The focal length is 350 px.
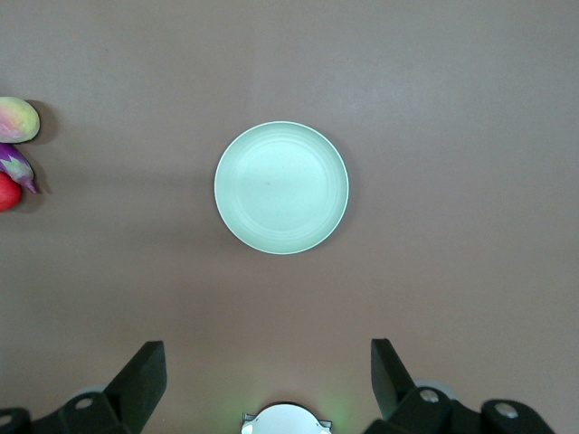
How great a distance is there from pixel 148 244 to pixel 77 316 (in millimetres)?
221

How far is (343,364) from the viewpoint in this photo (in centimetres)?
68.1

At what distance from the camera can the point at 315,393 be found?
27.55 inches

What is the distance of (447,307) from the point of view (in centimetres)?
64.2

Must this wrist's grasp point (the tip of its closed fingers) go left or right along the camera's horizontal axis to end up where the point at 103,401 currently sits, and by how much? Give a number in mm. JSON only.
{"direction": "left", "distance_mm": 46}

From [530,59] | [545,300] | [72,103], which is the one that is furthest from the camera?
[545,300]

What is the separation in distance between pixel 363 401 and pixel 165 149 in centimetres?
61.5

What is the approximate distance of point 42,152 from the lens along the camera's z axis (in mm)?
613

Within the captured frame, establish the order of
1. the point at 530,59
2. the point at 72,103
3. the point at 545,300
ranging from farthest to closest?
1. the point at 545,300
2. the point at 72,103
3. the point at 530,59

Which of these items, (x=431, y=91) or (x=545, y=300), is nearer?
(x=431, y=91)

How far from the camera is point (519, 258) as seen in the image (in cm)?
61.3

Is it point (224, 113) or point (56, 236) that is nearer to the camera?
point (224, 113)

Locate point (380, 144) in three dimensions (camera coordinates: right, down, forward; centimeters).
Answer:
(14.7, -12.3, 58.0)

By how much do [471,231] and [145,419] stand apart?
606mm

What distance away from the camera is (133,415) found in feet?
0.392

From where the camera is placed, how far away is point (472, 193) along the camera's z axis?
0.590 metres

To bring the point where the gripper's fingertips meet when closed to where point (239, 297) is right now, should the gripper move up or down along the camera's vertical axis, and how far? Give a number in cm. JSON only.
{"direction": "down", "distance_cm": 9.0}

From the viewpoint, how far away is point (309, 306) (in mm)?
656

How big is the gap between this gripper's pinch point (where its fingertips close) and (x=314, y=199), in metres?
0.451

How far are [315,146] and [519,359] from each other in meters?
0.559

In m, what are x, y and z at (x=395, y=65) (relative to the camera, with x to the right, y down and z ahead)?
(0.164, -0.241, 0.549)

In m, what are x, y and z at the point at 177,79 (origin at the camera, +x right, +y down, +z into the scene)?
(-0.186, -0.229, 0.571)

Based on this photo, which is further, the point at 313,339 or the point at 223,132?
the point at 313,339

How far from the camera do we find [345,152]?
1.923 ft

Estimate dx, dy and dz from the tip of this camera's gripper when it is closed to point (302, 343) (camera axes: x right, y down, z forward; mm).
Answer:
(32, 181, 511)

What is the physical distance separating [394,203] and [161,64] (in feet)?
1.483

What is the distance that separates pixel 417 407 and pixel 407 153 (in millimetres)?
532
